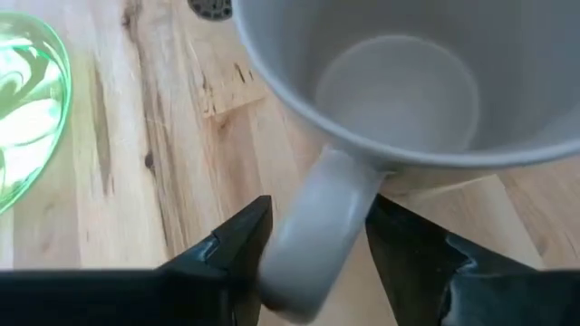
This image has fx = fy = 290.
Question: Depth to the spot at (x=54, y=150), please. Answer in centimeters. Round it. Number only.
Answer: 19

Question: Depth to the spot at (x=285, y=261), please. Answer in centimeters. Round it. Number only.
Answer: 7

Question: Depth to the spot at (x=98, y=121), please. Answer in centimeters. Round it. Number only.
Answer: 19

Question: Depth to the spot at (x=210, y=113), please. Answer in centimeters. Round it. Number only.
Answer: 17

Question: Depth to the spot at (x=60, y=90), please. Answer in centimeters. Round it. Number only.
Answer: 20

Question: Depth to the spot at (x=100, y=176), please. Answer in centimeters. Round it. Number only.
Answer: 18

